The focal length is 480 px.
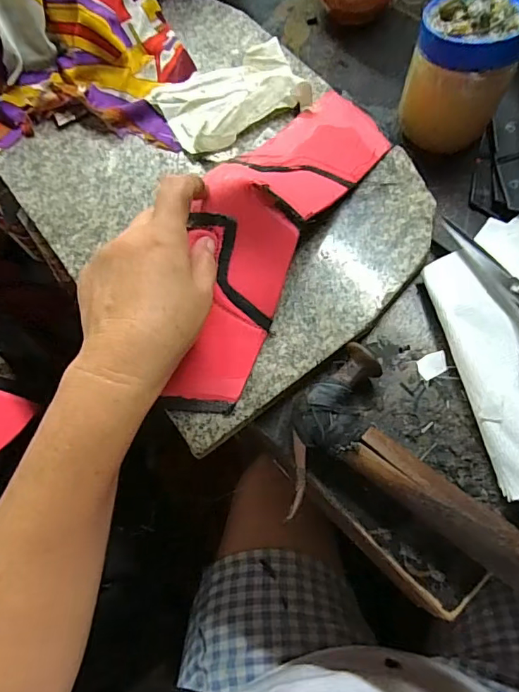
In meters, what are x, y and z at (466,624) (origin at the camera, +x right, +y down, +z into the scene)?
(0.209, 0.282, 0.490)

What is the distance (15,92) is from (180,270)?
0.277 meters

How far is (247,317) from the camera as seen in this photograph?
1.084ft

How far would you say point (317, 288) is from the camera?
1.143ft

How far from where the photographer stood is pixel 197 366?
1.058 feet

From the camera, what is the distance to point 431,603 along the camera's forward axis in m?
0.289

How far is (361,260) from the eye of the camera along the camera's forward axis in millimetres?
356

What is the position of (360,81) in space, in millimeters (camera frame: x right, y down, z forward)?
(94, -245, 449)

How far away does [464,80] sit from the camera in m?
0.351

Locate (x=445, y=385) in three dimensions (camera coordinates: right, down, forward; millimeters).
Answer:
(129, 27, 337)

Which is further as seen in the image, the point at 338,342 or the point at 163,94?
the point at 163,94

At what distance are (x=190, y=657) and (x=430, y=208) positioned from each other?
17.59 inches

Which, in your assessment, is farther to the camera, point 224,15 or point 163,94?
point 224,15

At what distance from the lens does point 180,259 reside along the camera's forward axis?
0.275m

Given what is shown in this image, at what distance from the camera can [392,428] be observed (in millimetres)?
327

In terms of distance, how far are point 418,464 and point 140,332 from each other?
0.183m

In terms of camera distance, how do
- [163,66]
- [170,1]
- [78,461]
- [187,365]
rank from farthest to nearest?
[170,1] → [163,66] → [187,365] → [78,461]

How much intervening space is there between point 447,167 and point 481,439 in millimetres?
233

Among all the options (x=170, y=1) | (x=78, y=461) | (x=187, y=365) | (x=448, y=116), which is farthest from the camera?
(x=170, y=1)

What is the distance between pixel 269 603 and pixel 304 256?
32.4 centimetres

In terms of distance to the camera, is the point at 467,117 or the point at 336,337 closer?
the point at 336,337

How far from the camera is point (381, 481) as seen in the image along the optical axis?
291 mm

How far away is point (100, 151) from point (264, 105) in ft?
0.464
